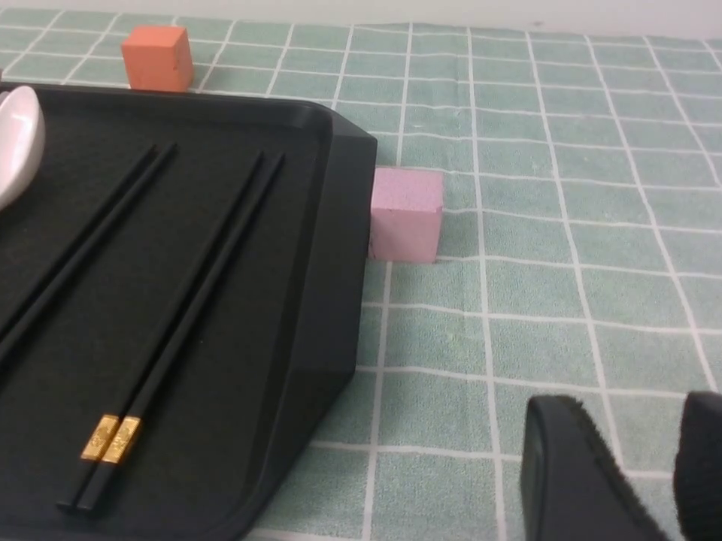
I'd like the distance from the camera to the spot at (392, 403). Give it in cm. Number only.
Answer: 29.4
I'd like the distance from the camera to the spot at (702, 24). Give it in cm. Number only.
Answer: 59.3
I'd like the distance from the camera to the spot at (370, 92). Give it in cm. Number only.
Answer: 51.9
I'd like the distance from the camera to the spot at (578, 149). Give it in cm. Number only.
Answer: 46.0
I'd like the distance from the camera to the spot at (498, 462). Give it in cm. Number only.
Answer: 27.1
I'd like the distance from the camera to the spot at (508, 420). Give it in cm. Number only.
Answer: 28.8
